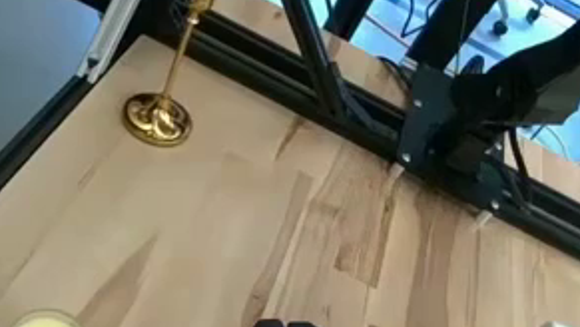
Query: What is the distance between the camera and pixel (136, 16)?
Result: roughly 69 centimeters
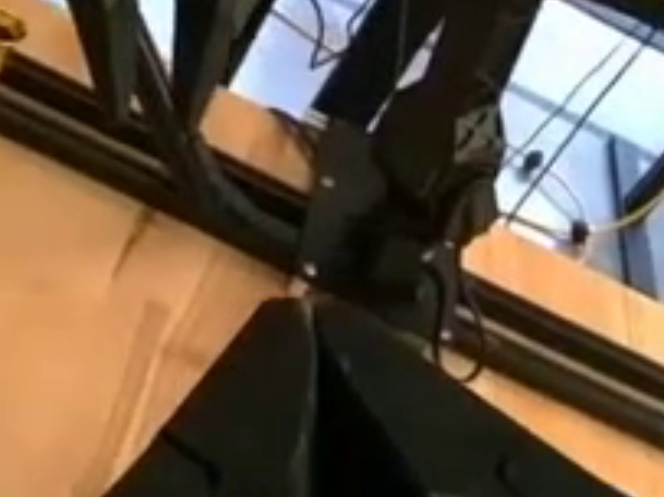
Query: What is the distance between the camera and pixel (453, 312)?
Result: roughly 79 centimeters
